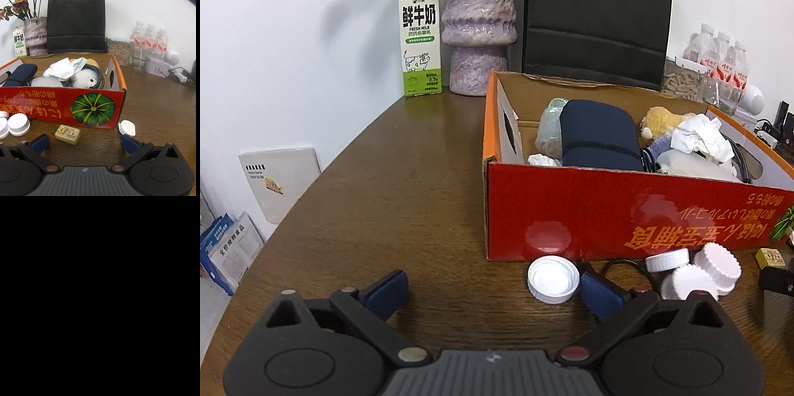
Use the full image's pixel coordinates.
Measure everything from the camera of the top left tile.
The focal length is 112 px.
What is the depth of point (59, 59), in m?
0.327
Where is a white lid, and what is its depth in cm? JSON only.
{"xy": [127, 128], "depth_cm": 15.7}
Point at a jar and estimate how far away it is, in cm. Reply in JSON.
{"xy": [119, 51], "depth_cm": 39.8}
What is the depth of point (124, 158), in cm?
13.2
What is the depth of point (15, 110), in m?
0.173
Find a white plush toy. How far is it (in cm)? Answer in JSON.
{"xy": [85, 79], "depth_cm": 22.7}
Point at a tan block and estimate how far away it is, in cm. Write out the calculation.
Position in the image: (68, 134)
Endpoints: (56, 130), (79, 138)
Apparent size = sqrt((79 - 56)^2 + (138 - 130)^2) = 24 px
Physical size: about 3.4 cm
Distance = focal length * physical size / apparent size = 112 * 3.4 / 24 = 15.9 cm
